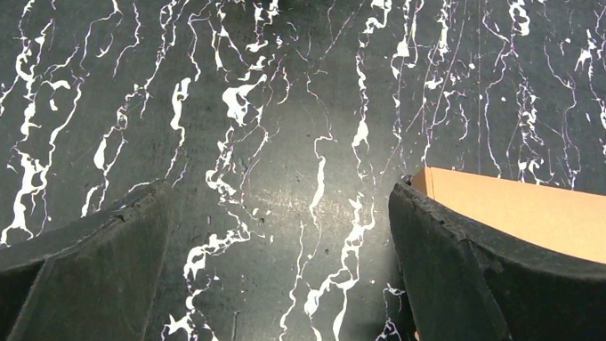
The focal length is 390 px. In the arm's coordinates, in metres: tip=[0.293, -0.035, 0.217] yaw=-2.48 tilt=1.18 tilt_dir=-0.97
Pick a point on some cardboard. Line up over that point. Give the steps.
Cardboard: at (567, 221)
Where the gripper would land: (249, 229)
Offset right in the picture ~ 0.293 m
Offset up in the picture ~ 0.008 m
Picture right, in the arm's axes = (cos(yaw), sin(yaw)) = (cos(-2.48), sin(-2.48)) = (-0.789, -0.614)
Picture up, in the arm's axes = (-sin(yaw), cos(yaw)) = (0.614, -0.789)
Move = offset right * picture right + offset up * picture up = 0.293 * (-0.789, -0.614) + 0.008 * (0.614, -0.789) = (-0.226, -0.186) m
Goal = tip + move = (0.293, -0.035) + (-0.226, -0.186) = (0.067, -0.221) m
Distance to move = sqrt((-0.226)**2 + (-0.186)**2) = 0.293 m
Lined up to begin with (within 0.02 m)? 0.293 >= 0.02, so no
